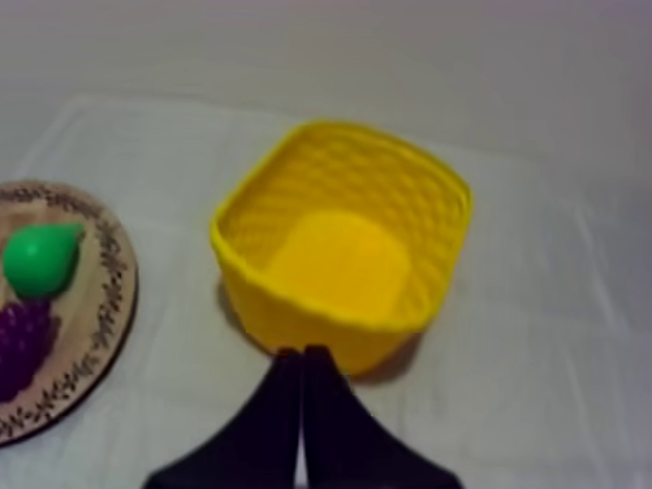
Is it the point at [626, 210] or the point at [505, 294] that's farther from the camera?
Looking at the point at [626, 210] and the point at [505, 294], the one further back is the point at [626, 210].
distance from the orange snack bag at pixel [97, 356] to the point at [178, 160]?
This photo doesn't show any orange snack bag.
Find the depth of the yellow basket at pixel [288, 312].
From the viewpoint of this photo, the yellow basket at pixel [288, 312] is 0.344 m away.
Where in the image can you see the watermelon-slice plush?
I'd need a view that shows the watermelon-slice plush, and this one doesn't.
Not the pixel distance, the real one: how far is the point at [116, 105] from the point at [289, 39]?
Between the point at [116, 105] and the point at [289, 39], the distance is 0.248 m.
